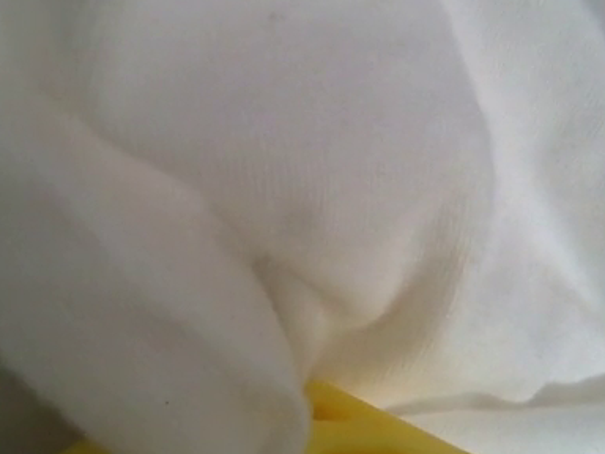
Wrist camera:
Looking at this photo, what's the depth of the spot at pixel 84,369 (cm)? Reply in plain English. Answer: The z-distance from the camera to the spot at pixel 84,369 is 6.8 cm.
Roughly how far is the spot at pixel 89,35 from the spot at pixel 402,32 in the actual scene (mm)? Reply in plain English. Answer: Going straight from the spot at pixel 89,35 to the spot at pixel 402,32 covers 51 mm.
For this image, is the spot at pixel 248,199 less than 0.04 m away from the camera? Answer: no
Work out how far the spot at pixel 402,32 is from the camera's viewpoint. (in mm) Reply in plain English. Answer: The spot at pixel 402,32 lies at roughly 100 mm from the camera.
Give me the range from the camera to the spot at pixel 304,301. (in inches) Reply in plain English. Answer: The estimated depth of the spot at pixel 304,301 from the camera is 3.7 in.
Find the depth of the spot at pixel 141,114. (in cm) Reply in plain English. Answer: The spot at pixel 141,114 sits 7.9 cm from the camera.
